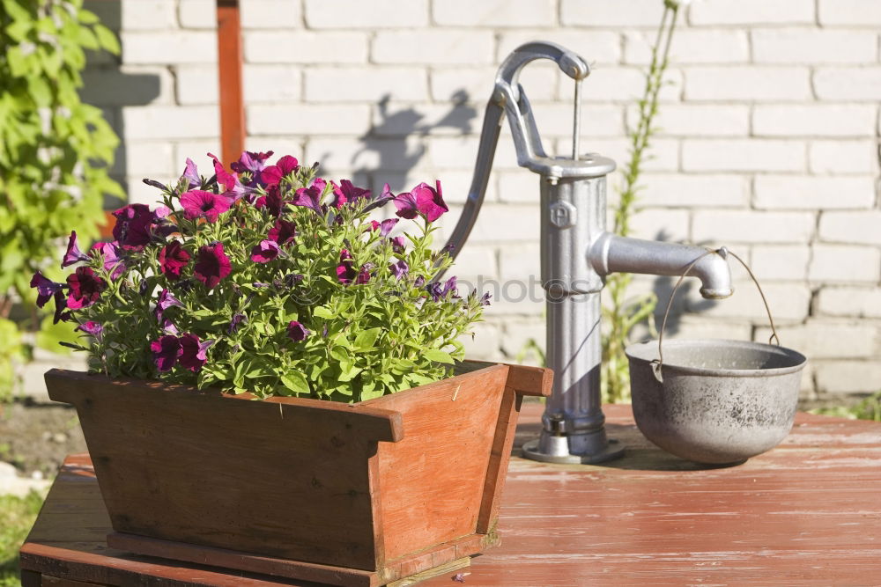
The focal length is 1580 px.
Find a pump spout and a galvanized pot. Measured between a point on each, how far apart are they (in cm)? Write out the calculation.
Pump spout: pixel (662, 262), depth ≈ 243.4 cm
Galvanized pot: pixel (714, 392), depth ≈ 234.6 cm
Difference in the image plane ≈ 20.5 cm
Depth difference = 243.4 - 234.6 = 8.8 cm
Straight-line distance = sqrt(difference in the image plane^2 + depth difference^2) = sqrt(20.5^2 + 8.8^2) = 22.3 cm
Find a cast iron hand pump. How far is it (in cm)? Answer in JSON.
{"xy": [572, 257], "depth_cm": 246.7}
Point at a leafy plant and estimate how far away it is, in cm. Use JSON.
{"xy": [268, 285], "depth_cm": 202.8}
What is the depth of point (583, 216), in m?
2.454
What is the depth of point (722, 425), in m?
2.370
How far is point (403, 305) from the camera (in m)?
2.086
